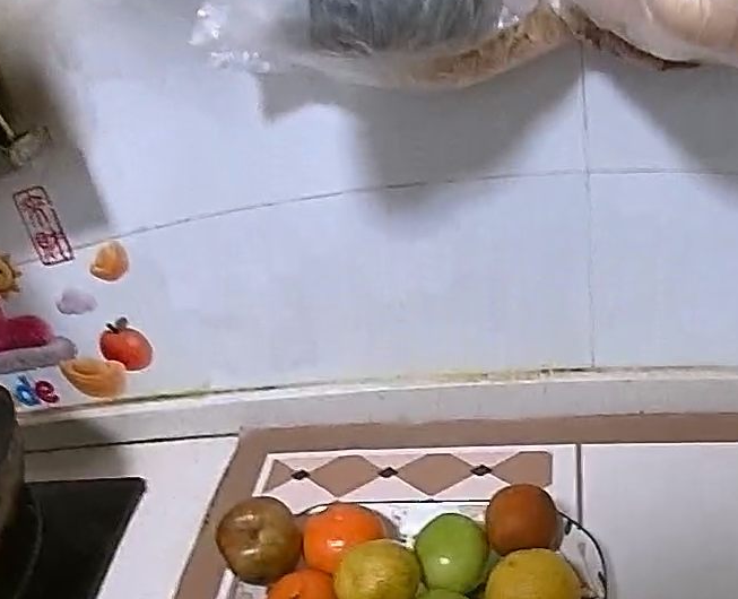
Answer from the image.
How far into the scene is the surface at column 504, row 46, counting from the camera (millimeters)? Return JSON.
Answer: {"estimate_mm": 408}
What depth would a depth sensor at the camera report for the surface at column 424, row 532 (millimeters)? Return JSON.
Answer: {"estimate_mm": 465}
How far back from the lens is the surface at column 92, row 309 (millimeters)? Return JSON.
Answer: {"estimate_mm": 653}
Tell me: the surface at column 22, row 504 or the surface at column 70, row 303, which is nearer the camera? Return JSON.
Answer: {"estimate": "surface at column 22, row 504"}
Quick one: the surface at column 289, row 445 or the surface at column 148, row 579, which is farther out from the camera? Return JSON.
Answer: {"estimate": "surface at column 289, row 445"}
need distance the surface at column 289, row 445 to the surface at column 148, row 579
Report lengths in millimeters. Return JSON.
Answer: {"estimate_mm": 184}
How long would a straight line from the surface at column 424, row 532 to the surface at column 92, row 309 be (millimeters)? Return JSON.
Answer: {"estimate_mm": 398}
